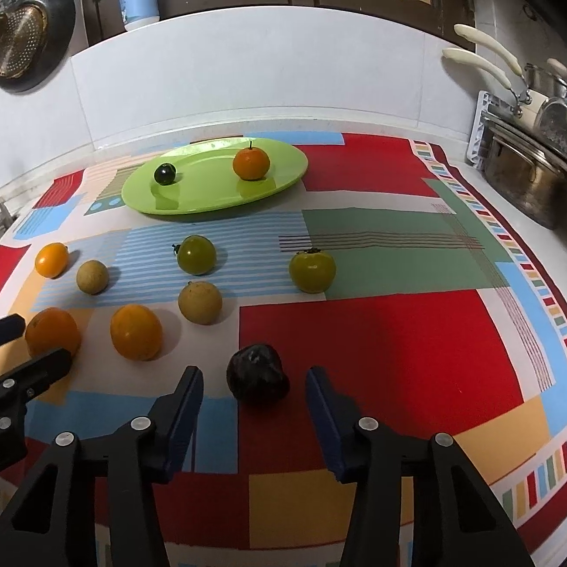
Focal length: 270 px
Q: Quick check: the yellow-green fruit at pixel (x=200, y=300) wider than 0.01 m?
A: yes
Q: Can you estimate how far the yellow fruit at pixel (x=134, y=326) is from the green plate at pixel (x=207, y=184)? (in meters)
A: 0.207 m
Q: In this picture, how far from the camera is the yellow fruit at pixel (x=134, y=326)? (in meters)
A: 0.134 m
